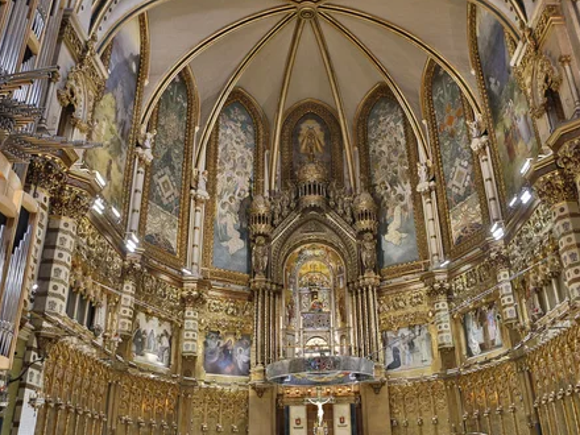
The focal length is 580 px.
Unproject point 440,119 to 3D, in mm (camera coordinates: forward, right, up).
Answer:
(27857, 7371, 4795)

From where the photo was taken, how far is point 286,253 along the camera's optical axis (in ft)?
95.0

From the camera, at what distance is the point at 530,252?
1953 cm

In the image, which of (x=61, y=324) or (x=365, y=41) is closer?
(x=61, y=324)

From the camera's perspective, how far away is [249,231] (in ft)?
96.3

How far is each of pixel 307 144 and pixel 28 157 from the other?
21.5 m

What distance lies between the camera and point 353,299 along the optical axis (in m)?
27.7

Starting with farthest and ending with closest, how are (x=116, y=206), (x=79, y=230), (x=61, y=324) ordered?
(x=116, y=206)
(x=79, y=230)
(x=61, y=324)

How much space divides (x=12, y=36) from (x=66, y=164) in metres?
5.30

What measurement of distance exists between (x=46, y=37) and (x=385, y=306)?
18.7m

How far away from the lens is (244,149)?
31311 millimetres

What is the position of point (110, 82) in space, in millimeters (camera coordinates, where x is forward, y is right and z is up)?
(22163, -6827, 5140)

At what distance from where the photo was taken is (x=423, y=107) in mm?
28664

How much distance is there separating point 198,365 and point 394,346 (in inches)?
347

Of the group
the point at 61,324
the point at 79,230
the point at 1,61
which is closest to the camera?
the point at 1,61

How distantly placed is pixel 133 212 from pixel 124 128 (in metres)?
3.41

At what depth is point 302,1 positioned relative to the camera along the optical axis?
26.3 meters

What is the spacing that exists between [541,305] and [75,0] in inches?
696

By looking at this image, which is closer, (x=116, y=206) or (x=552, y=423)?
(x=552, y=423)

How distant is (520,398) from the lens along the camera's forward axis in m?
20.1

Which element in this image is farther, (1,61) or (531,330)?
(531,330)

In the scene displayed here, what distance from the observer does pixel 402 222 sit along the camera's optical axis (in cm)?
2851

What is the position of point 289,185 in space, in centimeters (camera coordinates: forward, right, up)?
(3077, -3, 172)
